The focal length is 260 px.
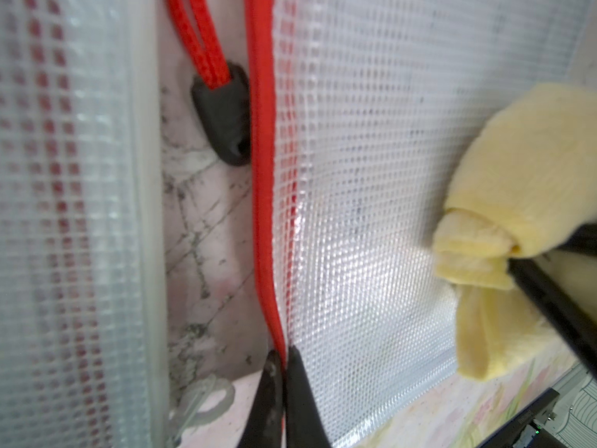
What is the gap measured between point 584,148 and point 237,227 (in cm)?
11.1

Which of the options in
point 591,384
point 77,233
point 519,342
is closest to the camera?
point 77,233

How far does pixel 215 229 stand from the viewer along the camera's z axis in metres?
0.070

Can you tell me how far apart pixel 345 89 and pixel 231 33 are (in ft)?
0.105

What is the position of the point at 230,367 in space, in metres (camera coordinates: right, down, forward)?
(-0.024, 0.046, 0.089)

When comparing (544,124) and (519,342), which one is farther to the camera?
(519,342)

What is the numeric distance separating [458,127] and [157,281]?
0.370 ft

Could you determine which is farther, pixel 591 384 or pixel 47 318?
pixel 591 384

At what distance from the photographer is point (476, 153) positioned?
0.314ft

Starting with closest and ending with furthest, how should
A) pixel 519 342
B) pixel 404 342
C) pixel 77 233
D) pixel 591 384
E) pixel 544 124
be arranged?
pixel 77 233 → pixel 544 124 → pixel 519 342 → pixel 404 342 → pixel 591 384

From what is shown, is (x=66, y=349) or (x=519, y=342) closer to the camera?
(x=66, y=349)

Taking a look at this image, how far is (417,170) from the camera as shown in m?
0.098

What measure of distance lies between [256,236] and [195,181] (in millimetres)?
22

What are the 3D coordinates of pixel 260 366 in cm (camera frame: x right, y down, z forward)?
(-1.4, 4.9, 9.6)

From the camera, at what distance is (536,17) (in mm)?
100

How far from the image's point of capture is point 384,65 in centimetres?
7.5

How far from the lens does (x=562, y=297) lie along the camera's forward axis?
0.101 metres

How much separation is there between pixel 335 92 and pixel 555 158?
0.248 ft

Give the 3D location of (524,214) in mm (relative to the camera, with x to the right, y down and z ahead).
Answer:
(73, -3, 88)

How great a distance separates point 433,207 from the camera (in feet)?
0.365

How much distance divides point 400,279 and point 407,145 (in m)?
0.057

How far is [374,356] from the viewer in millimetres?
129

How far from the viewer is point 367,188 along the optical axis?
90 millimetres
